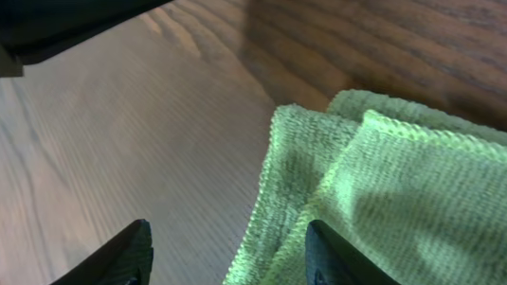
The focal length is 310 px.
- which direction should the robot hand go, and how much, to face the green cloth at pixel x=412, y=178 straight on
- Right: 58 millimetres / up: 18 millimetres
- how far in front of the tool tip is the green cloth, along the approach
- ~9 millimetres
